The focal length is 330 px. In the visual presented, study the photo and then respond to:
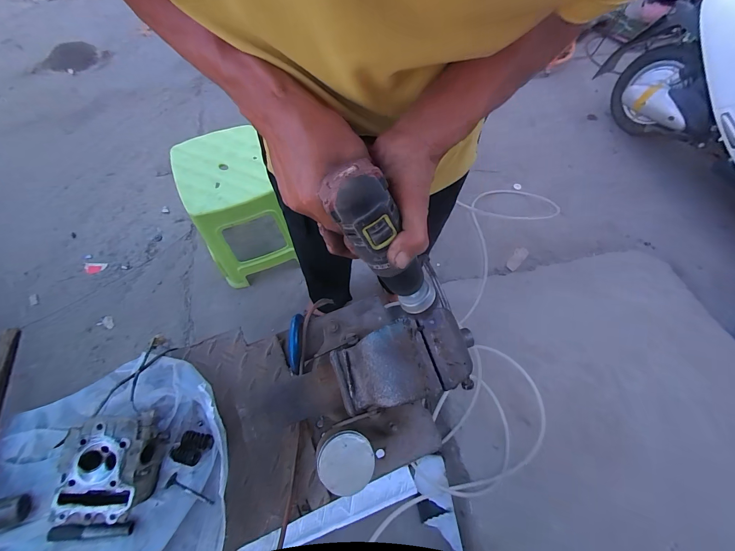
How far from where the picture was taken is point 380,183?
0.802ft

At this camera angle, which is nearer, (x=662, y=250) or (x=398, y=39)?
(x=398, y=39)

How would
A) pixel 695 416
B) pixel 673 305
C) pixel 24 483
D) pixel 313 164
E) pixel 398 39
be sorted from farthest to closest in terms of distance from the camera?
pixel 673 305 > pixel 695 416 > pixel 24 483 > pixel 313 164 > pixel 398 39

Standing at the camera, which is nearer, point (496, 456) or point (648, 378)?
point (496, 456)

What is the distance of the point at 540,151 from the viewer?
159.1 centimetres

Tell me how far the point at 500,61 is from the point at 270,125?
8.16 inches

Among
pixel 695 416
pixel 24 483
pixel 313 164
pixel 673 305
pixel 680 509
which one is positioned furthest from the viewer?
pixel 673 305

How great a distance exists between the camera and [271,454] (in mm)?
505

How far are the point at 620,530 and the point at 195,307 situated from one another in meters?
1.47

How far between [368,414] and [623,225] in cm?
154.7

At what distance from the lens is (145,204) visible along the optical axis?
1.38 metres

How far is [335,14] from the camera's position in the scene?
0.20 meters

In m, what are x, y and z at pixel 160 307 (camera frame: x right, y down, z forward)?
(-0.756, 0.115, 1.196)

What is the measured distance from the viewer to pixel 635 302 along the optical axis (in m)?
1.28

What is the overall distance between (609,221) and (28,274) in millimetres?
2301

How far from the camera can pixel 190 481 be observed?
0.47 meters

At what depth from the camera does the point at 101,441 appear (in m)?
0.44

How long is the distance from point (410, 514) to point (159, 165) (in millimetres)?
1693

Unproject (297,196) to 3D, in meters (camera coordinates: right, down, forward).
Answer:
(-0.062, -0.070, 0.288)

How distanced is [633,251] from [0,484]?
192.5 centimetres

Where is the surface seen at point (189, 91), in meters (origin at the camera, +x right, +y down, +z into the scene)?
(-0.902, -0.929, 1.650)

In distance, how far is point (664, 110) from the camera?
4.556 feet

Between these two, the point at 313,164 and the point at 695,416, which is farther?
the point at 695,416
